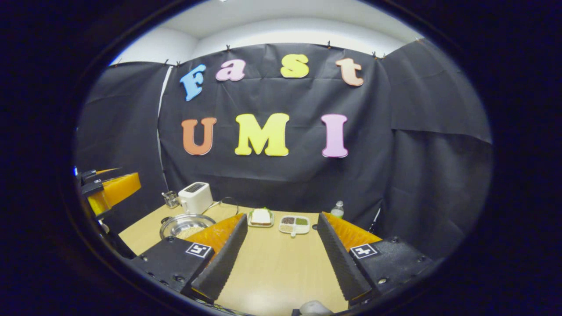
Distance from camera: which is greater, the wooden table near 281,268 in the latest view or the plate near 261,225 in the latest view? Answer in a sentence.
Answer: Of the wooden table near 281,268 in the latest view and the plate near 261,225 in the latest view, the one with the larger depth is the plate.
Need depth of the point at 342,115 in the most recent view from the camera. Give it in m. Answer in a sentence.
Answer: Measured from the camera, the point at 342,115 in the most recent view is 0.797 m away.
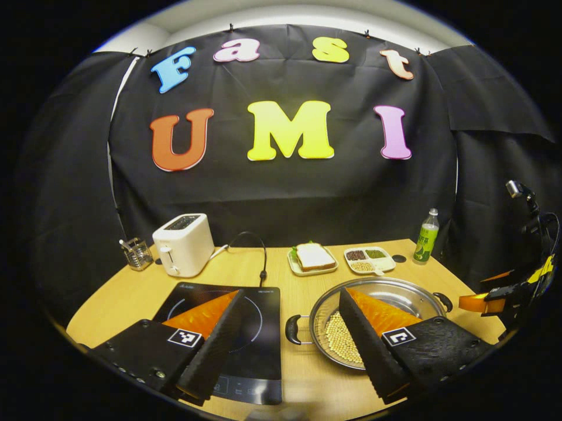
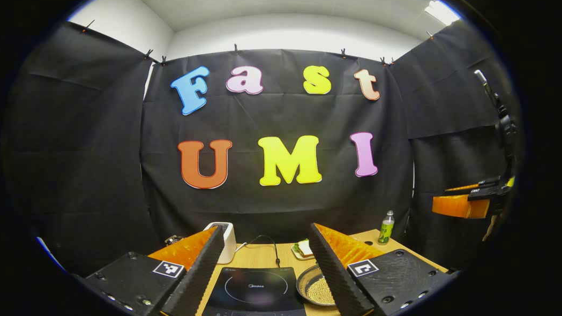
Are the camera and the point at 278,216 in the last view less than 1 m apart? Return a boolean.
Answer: true
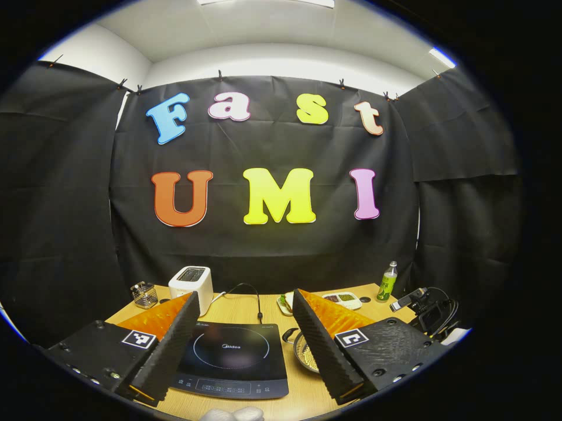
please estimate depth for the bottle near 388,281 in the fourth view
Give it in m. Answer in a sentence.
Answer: The bottle near 388,281 in the fourth view appears at a camera distance of 0.595 m.
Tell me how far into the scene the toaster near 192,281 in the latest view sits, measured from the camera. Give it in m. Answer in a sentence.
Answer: The toaster near 192,281 in the latest view is at a depth of 0.524 m.
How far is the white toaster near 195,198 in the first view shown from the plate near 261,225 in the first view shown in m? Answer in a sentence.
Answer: The estimated distance from the plate near 261,225 in the first view shown to the white toaster near 195,198 in the first view shown is 0.407 m.
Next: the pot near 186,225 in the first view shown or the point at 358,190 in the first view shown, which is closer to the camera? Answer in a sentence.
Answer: For the pot near 186,225 in the first view shown versus the point at 358,190 in the first view shown, closer to the camera is the pot near 186,225 in the first view shown.
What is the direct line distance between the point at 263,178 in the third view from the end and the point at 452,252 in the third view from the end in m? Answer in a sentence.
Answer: A straight line from the point at 263,178 in the third view from the end to the point at 452,252 in the third view from the end would be 0.999 m long.
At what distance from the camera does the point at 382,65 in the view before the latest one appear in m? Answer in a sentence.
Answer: The point at 382,65 in the view before the latest one lies at roughly 1.040 m from the camera.
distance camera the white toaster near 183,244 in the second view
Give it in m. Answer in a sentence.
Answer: The white toaster near 183,244 in the second view has a depth from the camera of 0.449 m.
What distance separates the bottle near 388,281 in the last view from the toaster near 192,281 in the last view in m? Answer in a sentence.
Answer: Taking depth into account, the bottle near 388,281 in the last view and the toaster near 192,281 in the last view are 0.722 m apart.
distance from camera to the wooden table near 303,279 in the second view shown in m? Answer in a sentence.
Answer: The camera is separated from the wooden table near 303,279 in the second view shown by 0.472 m.
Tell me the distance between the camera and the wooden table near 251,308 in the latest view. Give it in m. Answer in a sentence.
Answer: From the lens, the wooden table near 251,308 in the latest view is about 0.615 m away.
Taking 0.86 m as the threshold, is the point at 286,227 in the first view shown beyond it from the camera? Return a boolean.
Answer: false
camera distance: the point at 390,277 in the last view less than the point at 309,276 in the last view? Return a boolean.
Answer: true
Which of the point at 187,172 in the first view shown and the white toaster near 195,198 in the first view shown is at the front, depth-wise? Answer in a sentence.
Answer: Of the point at 187,172 in the first view shown and the white toaster near 195,198 in the first view shown, the lower depth value goes to the white toaster near 195,198 in the first view shown.
